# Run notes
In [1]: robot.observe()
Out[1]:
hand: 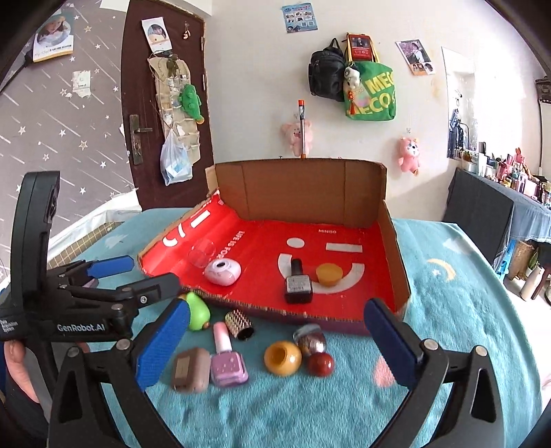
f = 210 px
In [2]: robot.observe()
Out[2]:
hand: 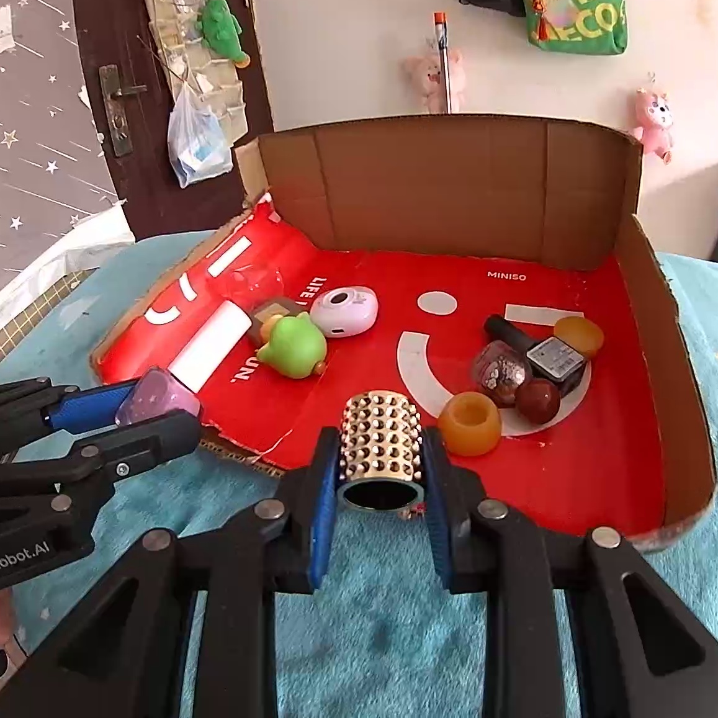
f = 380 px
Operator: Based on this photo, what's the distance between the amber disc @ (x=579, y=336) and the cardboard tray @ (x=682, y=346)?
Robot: 0.093 m
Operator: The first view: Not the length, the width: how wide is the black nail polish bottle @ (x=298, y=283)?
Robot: 0.033 m
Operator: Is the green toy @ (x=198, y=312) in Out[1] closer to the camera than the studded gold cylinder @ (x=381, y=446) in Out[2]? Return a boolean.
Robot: False
